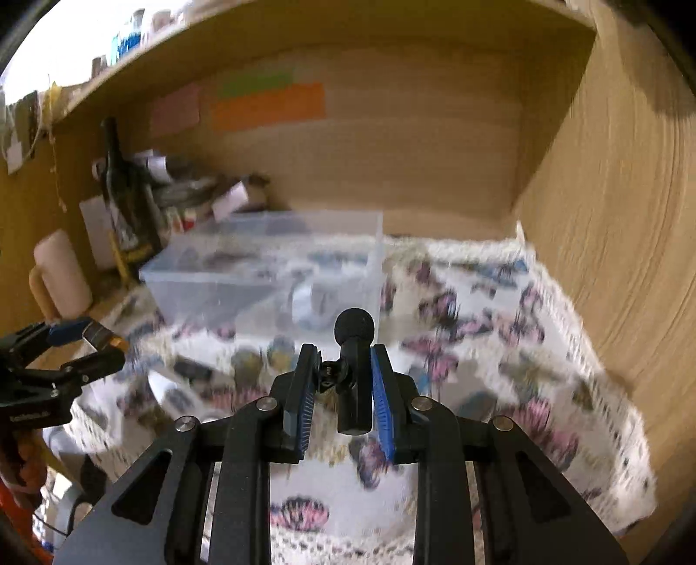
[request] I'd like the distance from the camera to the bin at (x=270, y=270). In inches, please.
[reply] 14.4 inches.
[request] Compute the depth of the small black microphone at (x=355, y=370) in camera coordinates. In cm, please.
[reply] 11.0 centimetres.
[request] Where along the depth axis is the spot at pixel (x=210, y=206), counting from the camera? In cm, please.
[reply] 40.1 centimetres.
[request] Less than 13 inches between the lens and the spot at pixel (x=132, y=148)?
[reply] No.
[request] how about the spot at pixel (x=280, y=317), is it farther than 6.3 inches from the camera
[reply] Yes.
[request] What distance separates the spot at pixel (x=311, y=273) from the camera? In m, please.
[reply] 0.354 metres.
